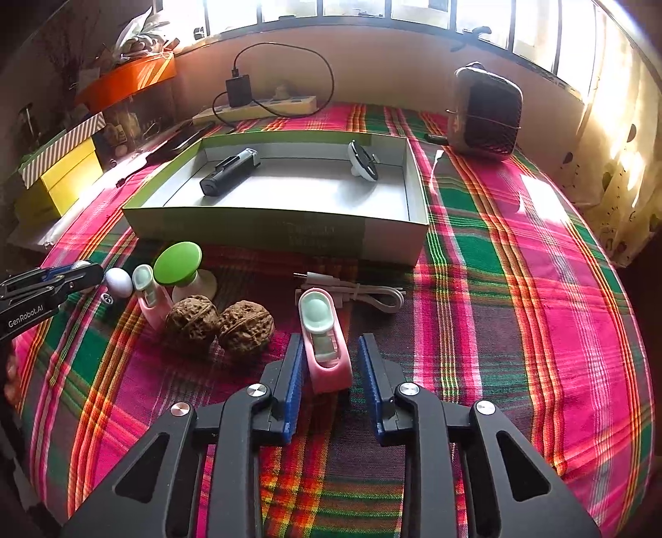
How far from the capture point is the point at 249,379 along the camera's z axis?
117 millimetres

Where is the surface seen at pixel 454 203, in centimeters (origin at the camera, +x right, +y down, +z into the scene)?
(11.9, -7.0, 21.3)

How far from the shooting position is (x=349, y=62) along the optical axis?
0.395 metres

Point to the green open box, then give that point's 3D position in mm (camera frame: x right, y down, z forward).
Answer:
[269,232], at (-38, -29, 157)

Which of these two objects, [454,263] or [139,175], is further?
[139,175]

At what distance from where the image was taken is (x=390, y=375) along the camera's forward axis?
8.5 cm

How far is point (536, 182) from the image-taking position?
270mm

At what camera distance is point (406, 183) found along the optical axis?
214 millimetres

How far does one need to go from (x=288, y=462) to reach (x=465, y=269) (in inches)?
6.26

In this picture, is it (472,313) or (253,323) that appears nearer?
(253,323)

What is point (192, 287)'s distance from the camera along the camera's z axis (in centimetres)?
13.8

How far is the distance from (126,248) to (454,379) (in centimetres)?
27.7

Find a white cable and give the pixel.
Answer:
(364, 296)

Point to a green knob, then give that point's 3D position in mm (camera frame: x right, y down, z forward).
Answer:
(178, 263), at (-86, -8, 128)

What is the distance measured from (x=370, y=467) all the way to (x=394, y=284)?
0.105 metres

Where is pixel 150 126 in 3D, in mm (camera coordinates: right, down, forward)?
(-430, -363, 418)

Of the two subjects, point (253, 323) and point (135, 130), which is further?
point (135, 130)

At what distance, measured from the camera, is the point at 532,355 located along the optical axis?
0.117 metres

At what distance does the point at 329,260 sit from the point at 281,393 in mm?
103

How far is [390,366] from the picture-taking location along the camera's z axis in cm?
9.0

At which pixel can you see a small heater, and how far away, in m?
(486, 114), 0.235 m
